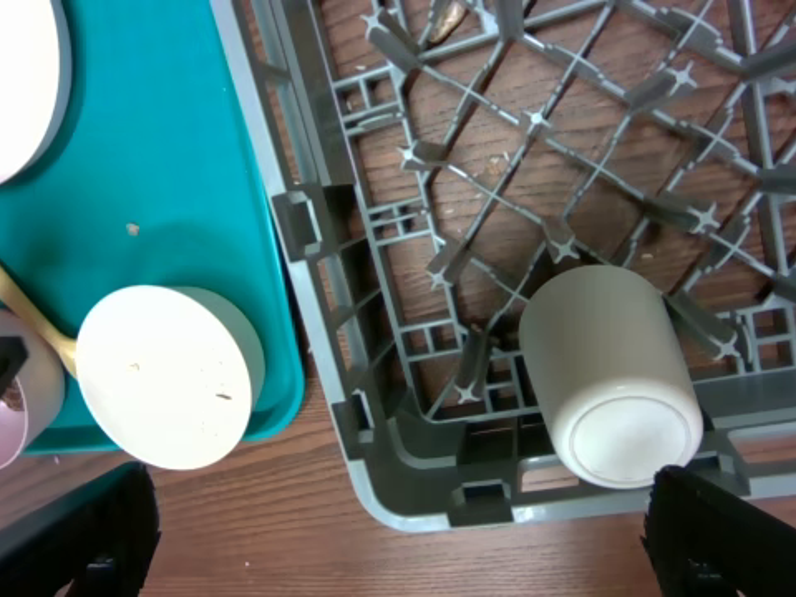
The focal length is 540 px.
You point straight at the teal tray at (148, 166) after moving 16 cm left and 0 cm up.
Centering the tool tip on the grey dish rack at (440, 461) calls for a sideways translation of 2 cm right.
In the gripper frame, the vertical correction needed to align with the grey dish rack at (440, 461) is 13 cm down.
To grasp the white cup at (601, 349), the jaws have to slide right.
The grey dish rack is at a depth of 28 cm.
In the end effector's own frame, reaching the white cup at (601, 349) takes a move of 8 cm right, 4 cm down and 11 cm forward.
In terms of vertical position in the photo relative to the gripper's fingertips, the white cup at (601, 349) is further up.
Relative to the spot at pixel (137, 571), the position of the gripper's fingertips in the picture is higher.
